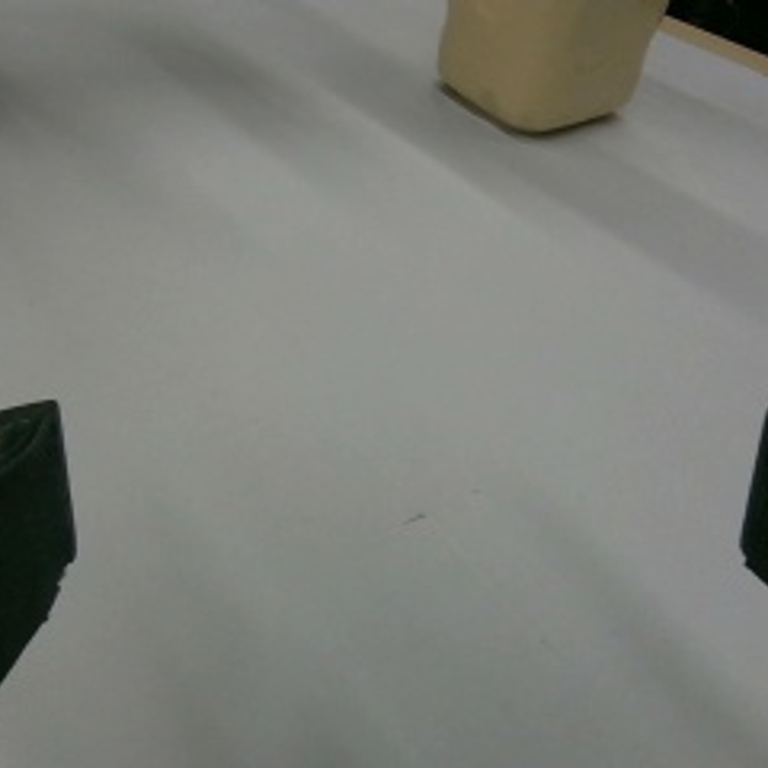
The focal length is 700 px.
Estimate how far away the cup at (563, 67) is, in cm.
33.4
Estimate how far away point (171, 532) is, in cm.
17.2
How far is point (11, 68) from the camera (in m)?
0.359
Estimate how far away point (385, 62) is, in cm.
39.7
